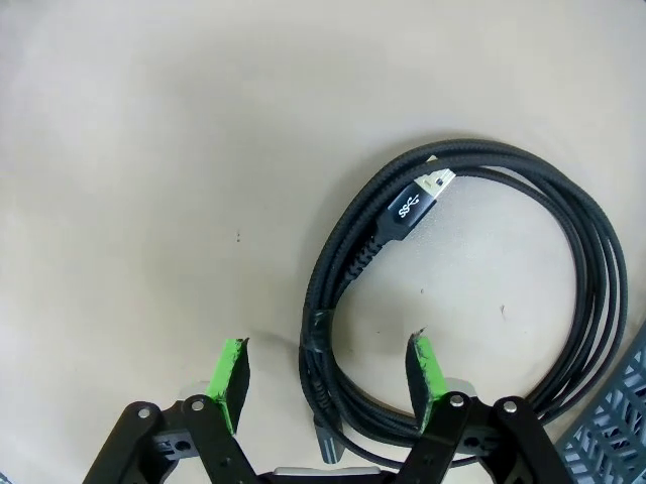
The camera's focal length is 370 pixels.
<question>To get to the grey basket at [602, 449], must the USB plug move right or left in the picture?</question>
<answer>Right.</answer>
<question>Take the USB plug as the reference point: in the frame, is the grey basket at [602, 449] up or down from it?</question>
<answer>Down.</answer>
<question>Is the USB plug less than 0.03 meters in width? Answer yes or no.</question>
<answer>Yes.</answer>
